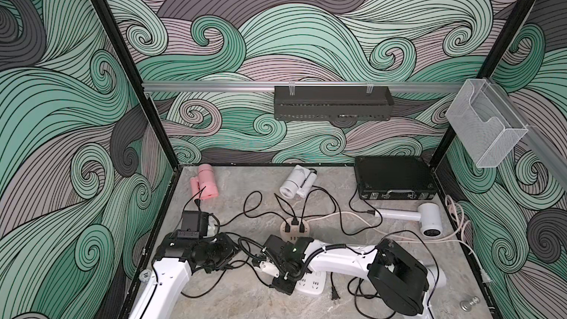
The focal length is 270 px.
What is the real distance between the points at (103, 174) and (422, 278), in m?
0.90
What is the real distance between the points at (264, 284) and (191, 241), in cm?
38.7
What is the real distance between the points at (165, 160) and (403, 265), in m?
1.05
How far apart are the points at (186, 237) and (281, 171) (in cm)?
65.2
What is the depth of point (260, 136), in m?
1.17
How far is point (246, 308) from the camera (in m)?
0.84
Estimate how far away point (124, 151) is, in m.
0.91
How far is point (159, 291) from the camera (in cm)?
47.9
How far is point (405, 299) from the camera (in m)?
0.49
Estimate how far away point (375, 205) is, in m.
1.09
